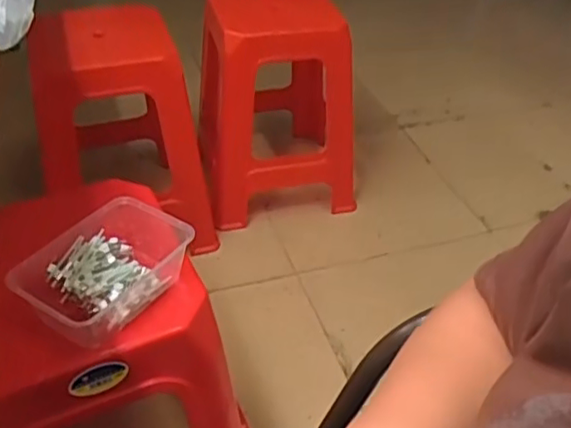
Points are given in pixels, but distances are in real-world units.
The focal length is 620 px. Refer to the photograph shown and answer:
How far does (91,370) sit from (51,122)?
67.7 centimetres

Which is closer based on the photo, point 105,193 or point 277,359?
point 105,193

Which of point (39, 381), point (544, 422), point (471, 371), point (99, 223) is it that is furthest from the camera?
point (99, 223)

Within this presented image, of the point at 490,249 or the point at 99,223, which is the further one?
the point at 490,249

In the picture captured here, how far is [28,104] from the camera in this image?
1141mm

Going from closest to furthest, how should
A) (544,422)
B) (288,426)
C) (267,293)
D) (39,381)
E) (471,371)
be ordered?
(544,422) < (471,371) < (39,381) < (288,426) < (267,293)

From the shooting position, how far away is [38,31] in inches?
42.91

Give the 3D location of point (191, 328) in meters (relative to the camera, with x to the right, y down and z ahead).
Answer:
(-0.100, 0.123, 0.669)

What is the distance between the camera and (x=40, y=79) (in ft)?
3.694

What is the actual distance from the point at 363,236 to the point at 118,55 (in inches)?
25.82

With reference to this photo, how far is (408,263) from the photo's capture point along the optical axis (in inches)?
54.18

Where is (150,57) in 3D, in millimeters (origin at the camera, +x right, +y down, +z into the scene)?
(-259, -301, 1209)

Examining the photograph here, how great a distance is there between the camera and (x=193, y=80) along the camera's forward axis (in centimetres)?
217.0

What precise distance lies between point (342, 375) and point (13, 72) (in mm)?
804

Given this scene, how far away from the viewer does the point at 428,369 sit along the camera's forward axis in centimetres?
35.7

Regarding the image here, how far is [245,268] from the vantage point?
134.4 centimetres

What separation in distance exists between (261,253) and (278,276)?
6.4 centimetres

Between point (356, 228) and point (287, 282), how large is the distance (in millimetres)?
225

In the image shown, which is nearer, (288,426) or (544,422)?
(544,422)

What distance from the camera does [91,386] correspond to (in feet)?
2.085

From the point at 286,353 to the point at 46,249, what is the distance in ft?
2.082

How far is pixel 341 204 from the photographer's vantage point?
149.6cm

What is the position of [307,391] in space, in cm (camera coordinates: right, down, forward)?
(4.0, 31.7, 111.7)
